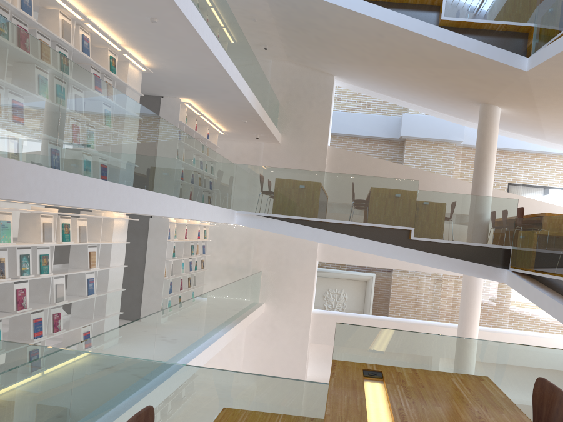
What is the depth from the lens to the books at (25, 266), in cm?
535.7
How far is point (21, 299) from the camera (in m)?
5.331
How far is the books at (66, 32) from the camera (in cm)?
568.0
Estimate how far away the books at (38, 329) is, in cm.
569.6
